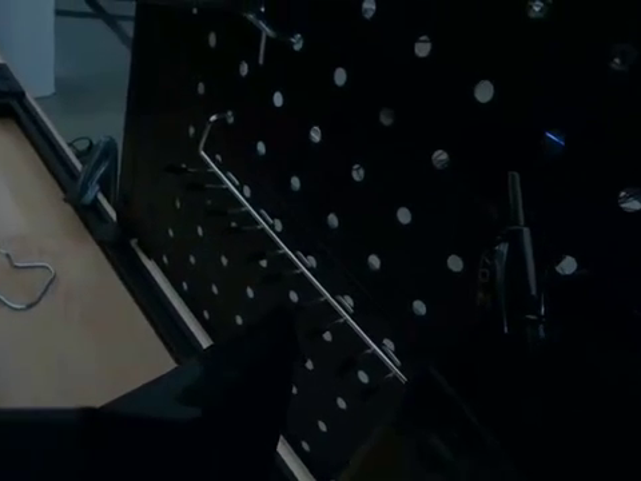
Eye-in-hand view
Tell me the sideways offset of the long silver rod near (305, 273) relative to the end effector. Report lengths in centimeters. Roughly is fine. 4 cm left
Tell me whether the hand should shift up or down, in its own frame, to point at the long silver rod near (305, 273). down
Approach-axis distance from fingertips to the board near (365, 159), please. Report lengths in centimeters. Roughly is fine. approximately 12 cm
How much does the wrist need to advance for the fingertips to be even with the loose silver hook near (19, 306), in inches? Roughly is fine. approximately 8 in
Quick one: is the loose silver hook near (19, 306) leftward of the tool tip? yep
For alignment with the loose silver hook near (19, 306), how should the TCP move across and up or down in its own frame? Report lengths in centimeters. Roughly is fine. 29 cm left, 12 cm down
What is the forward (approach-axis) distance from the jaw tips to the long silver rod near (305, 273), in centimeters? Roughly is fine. approximately 15 cm
